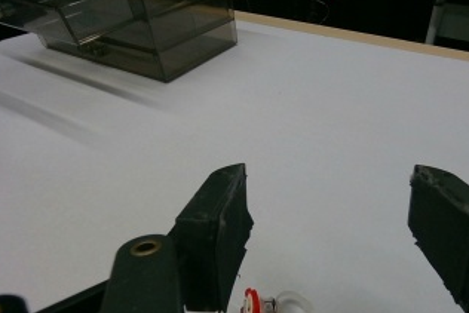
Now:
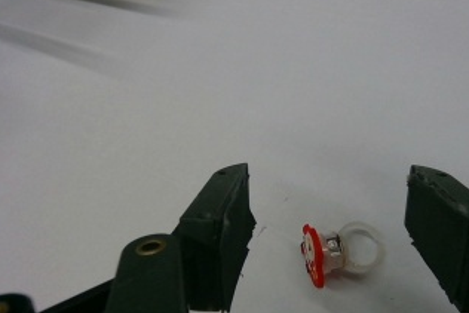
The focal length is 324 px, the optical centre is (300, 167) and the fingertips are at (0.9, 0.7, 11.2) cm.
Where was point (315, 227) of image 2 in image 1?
[256, 290]
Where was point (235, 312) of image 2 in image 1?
out of view
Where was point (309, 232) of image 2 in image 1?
[251, 293]
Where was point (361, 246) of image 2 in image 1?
out of view
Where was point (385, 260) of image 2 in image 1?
out of view
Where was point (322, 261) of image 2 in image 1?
out of view
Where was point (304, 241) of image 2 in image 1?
[245, 304]
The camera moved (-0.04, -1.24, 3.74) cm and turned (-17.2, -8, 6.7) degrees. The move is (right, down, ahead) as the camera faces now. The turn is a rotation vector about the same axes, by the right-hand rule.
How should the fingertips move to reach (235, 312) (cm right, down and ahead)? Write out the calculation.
In image 1: out of view, so can't triangulate
Estimated depth ≈ 13.4 cm
Right of the camera = (x − centre x) × depth ÷ focal length = (235 − 300) × 13.4 ÷ 324 = -2.7 cm
Down from the camera = (y − centre y) × depth ÷ focal length = (312 − 167) × 13.4 ÷ 324 = 6.0 cm
From the fingertips = (right, down, depth) − fingertips = (-2.7, 6.0, 13.4) − (0.9, 0.7, 11.2) = (-3.6, 5.3, 2.2) cm
Is that point where the fingertips would close? no
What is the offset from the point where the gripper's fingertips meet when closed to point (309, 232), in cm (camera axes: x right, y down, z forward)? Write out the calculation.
In image 1: (251, 293)
Lens distortion: small
With the camera's turn undone = (251, 293) rotated by (17.2, 8, -6.7) degrees = (307, 191)
Parallax in y = 191 − 232 = -41 px
Pixels from centre = 191 − 167 = 24 px
Depth = (focal length × move down − pixels from centre × move ahead) ÷ parallax = (324 × (-1.24) − 24 × 3.74) ÷ (-41) = (-401.76 − 89.76) ÷ (-41) = -491.52 ÷ (-41) = 12.0 cm
Right of the camera = (x − centre x) × depth ÷ focal length = (309 − 300) × 12.0 ÷ 324 = 0.3 cm
Down from the camera = (y − centre y) × depth ÷ focal length = (232 − 167) × 12.0 ÷ 324 = 2.4 cm
From the fingertips = (right, down, depth) − fingertips = (0.3, 2.4, 12.0) − (0.9, 0.7, 11.2) = (-0.6, 1.7, 0.8) cm
Is that point where the fingertips would close? no
